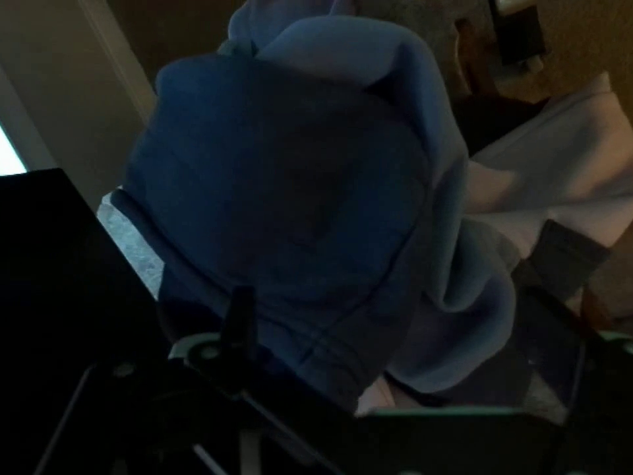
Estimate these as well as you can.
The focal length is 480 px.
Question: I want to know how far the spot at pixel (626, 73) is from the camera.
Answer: approx. 0.936 metres

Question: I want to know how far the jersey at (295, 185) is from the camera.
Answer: approx. 0.269 metres

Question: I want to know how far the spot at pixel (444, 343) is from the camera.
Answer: approx. 0.314 metres

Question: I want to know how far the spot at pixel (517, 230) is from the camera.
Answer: approx. 0.332 metres

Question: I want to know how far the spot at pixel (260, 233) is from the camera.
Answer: approx. 0.266 metres

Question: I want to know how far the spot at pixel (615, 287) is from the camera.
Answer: approx. 1.123 metres

